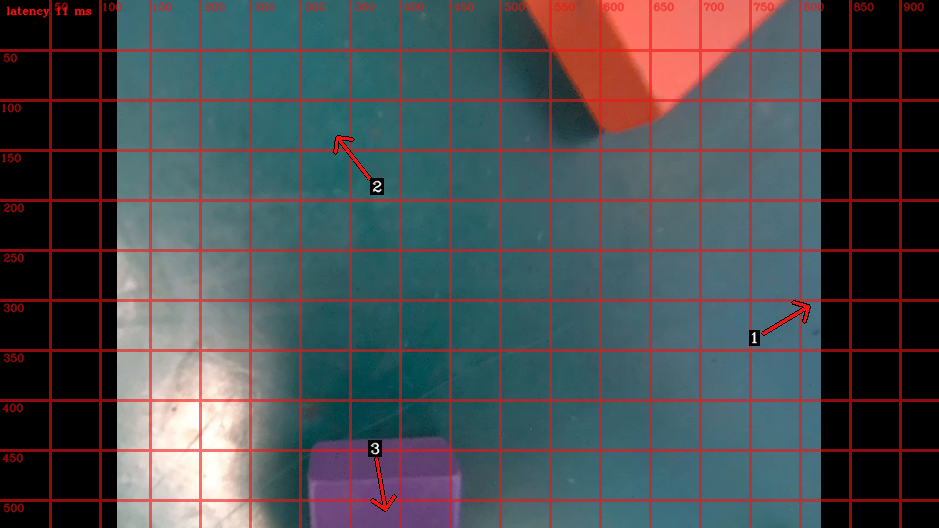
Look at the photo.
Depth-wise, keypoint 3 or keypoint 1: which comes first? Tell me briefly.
Of keypoint 3 and keypoint 1, the shallower in depth is keypoint 3.
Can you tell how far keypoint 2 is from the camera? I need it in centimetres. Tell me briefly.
Keypoint 2 sits 7.3 centimetres from the camera.
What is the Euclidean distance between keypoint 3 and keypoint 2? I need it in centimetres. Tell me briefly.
The actual distance between keypoint 3 and keypoint 2 is close to 6.6 centimetres.
